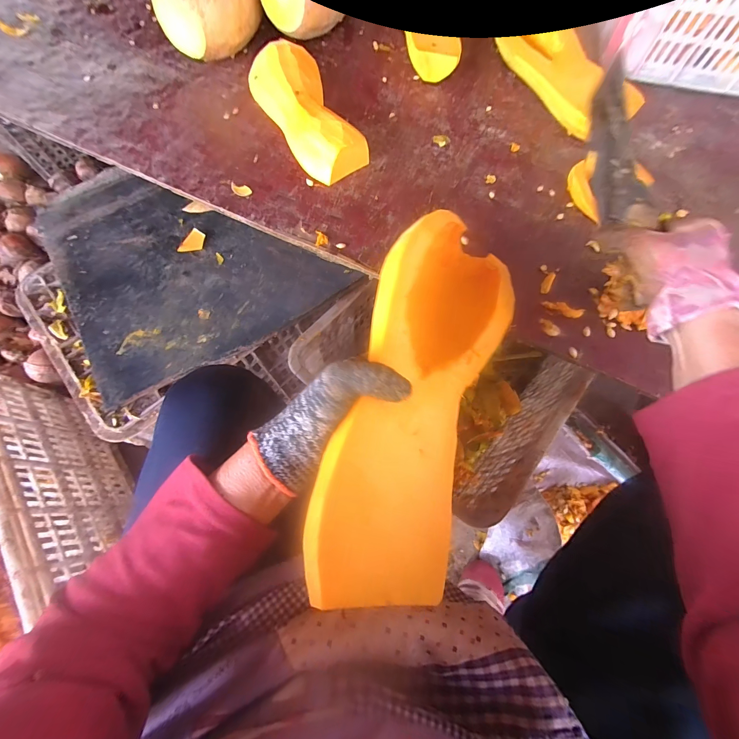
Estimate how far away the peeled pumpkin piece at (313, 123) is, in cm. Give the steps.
Edge pixels: (263, 47), (347, 176)
True size ≈ 24.5 cm
Size in pixels = √((347 - 263)² + (176 - 47)²) = 154 px
Focal length ≈ 320 px
Distance = focal length · true size / size in pixels = 320 · 24.5 / 154 = 50.9 cm
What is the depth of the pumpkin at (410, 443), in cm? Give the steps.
Edge pixels: (452, 211), (352, 607)
True size ≈ 34.8 cm
Size in pixels = √((452 - 352)² + (607 - 211)²) = 408 px
Distance = focal length · true size / size in pixels = 320 · 34.8 / 408 = 27.3 cm
